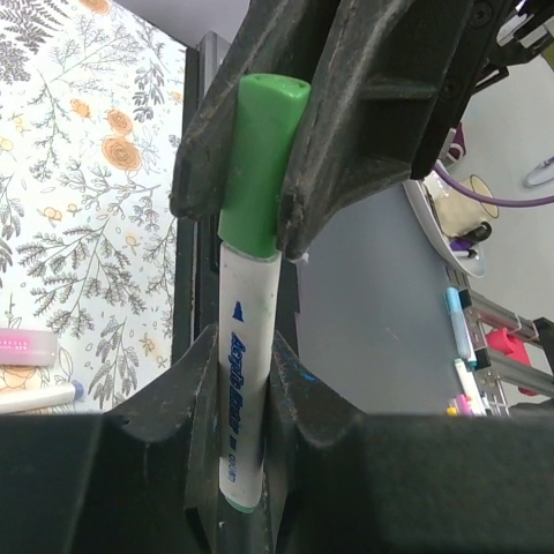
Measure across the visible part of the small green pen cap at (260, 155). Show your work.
Physical size ≈ 3.0 cm
Opposite edges: (241, 252), (277, 75)
Size in pixels = √((277 − 241)² + (252 − 75)²) = 181 px
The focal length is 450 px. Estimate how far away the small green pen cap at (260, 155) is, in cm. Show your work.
Distance from the camera = focal length × physical size ÷ size in pixels = 450 × 3.0 ÷ 181 = 7.5 cm
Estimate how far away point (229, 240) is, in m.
0.083
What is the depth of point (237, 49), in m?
0.080
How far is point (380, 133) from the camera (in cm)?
12.4
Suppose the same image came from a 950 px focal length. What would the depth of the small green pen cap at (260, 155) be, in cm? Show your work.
Distance from the camera = focal length × physical size ÷ size in pixels = 950 × 3.0 ÷ 181 = 15.7 cm
